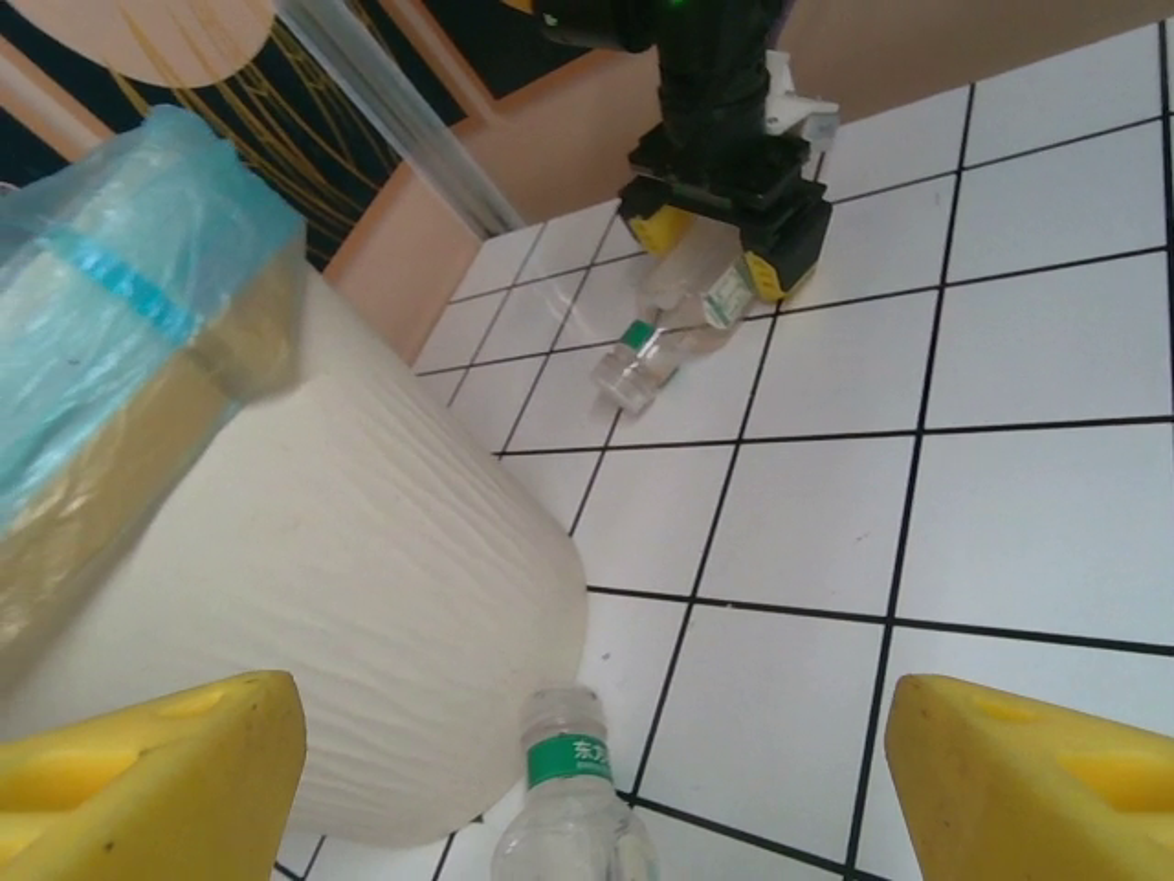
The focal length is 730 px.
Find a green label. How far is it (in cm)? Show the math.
Pixel: (565, 757)
Edges: (527, 763), (608, 758)
Apparent span = √((608 - 527)² + (763 - 758)²) = 81 px
Physical span ≈ 3.6 cm
Distance from the camera = focal length · physical span / apparent span = 730 · 3.6 / 81 = 32.4 cm
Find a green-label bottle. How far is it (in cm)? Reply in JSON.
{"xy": [565, 817], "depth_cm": 29.8}
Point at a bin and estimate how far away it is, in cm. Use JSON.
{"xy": [312, 606], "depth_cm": 26.9}
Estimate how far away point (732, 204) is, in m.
0.401
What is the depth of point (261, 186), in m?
0.279
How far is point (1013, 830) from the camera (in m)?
0.068
